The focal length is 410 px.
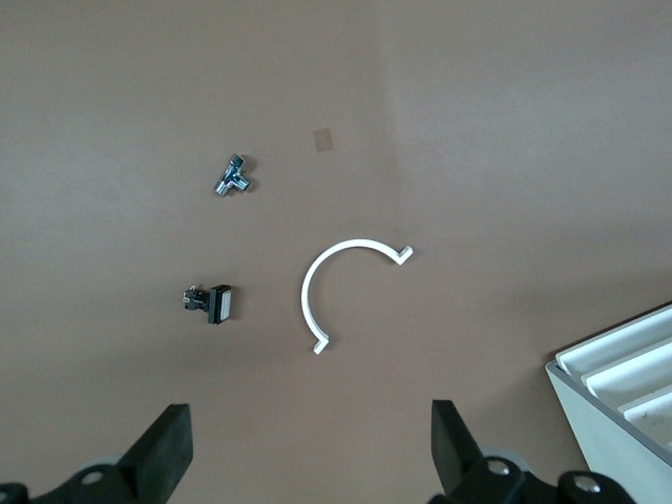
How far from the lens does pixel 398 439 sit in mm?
610

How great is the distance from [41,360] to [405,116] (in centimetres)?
63.4

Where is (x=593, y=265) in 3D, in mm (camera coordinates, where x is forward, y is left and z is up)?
(577, -364, -12)

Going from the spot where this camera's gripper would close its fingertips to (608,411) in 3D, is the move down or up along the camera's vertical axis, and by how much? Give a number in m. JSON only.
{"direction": "down", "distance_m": 0.114}

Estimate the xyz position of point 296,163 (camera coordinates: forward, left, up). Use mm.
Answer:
(560, 59, 128)

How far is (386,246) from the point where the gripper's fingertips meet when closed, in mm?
409

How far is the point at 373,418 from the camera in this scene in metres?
0.61

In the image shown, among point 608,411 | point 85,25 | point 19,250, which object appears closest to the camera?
point 608,411

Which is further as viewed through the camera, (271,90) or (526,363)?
(526,363)

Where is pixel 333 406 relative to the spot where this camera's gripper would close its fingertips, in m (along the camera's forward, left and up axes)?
(0.440, -0.002, -0.161)

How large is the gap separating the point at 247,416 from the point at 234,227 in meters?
0.28

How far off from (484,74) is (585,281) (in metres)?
0.33

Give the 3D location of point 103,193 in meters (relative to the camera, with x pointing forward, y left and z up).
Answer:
(0.566, 0.330, 0.088)

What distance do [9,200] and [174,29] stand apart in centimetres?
33.1

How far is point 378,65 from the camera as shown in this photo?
1.785 feet

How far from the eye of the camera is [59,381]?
23.60 inches

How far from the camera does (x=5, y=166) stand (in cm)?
56.1

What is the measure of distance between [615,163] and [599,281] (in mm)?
168

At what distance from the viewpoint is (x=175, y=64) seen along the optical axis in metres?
0.54

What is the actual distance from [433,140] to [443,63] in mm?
102

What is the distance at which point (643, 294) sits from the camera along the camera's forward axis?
0.58 m

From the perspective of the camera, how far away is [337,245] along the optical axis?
56.2cm

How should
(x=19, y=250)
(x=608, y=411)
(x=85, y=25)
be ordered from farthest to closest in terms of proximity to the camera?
(x=19, y=250)
(x=85, y=25)
(x=608, y=411)

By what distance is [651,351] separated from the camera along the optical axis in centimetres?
50.8

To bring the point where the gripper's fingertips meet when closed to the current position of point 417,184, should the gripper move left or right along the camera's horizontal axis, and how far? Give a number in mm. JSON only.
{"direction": "right", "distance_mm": 118}
